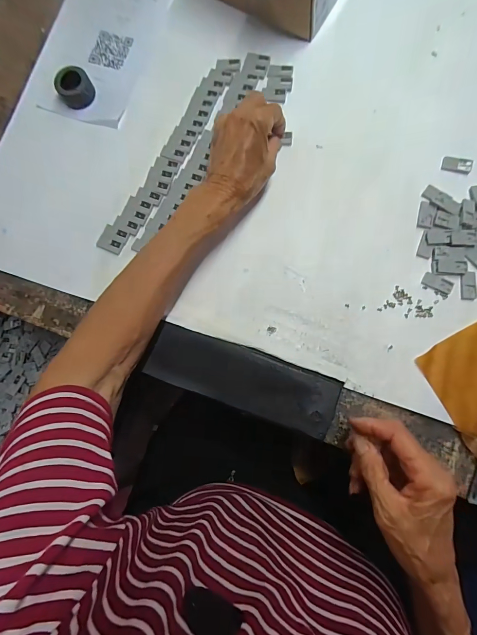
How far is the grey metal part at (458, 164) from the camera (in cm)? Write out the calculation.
Edges: (441, 162), (472, 168)
Actual size ≈ 3.2 cm
Apparent size = √((472 - 441)² + (168 - 162)²) = 32 px
Focal length ≈ 320 px
Distance from the camera = focal length × actual size / apparent size = 320 × 3.2 / 32 = 32.0 cm
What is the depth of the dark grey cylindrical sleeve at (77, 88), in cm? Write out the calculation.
Edges: (63, 67), (85, 108)
Actual size ≈ 5.2 cm
Apparent size = √((85 - 63)² + (108 - 67)²) = 47 px
Distance from the camera = focal length × actual size / apparent size = 320 × 5.2 / 47 = 35.4 cm
